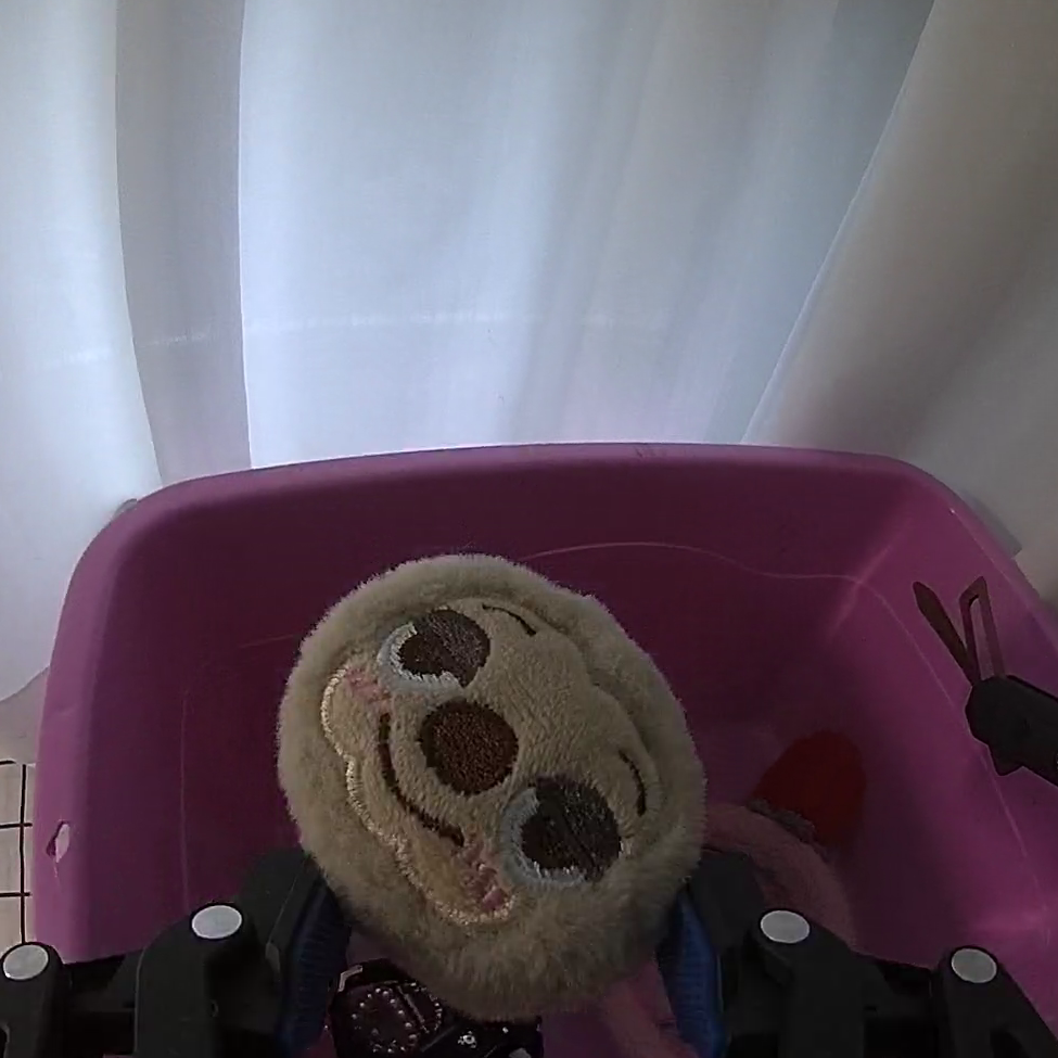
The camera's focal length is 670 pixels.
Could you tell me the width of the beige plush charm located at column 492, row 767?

about 59 mm

